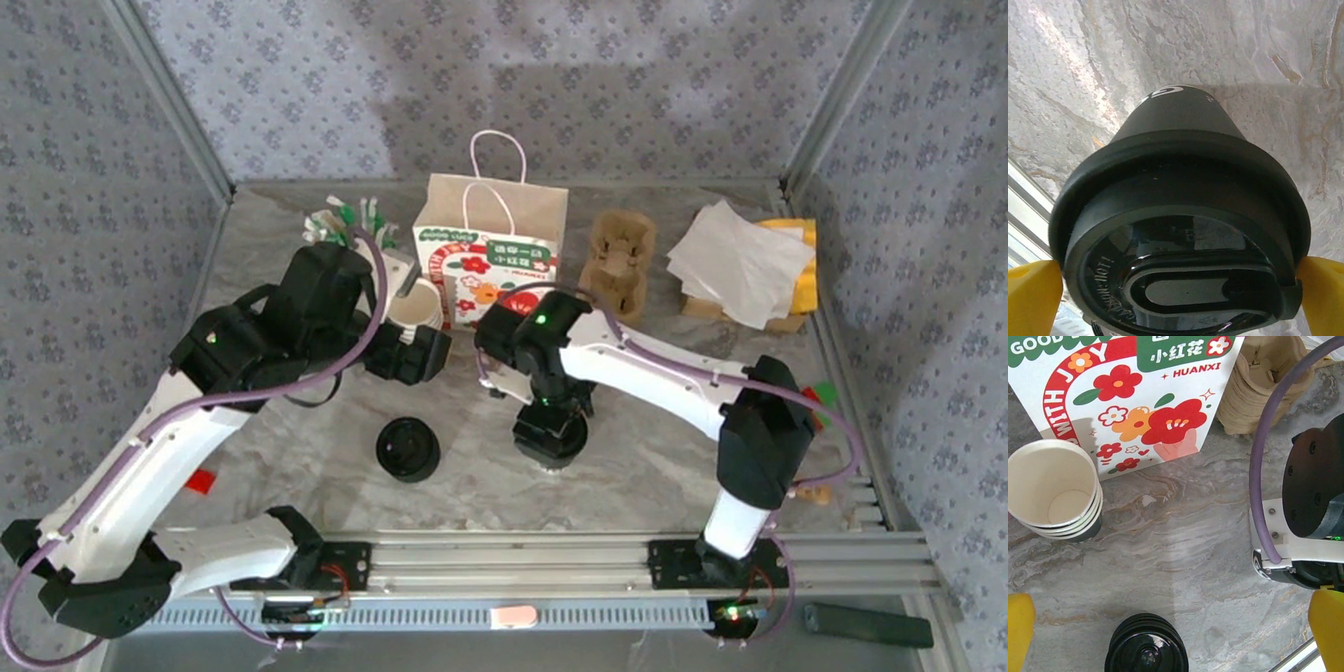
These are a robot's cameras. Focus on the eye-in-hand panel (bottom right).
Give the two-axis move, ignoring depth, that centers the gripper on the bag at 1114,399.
Left by 5.5cm, up by 4.8cm
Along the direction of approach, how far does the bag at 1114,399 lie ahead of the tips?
22.4cm
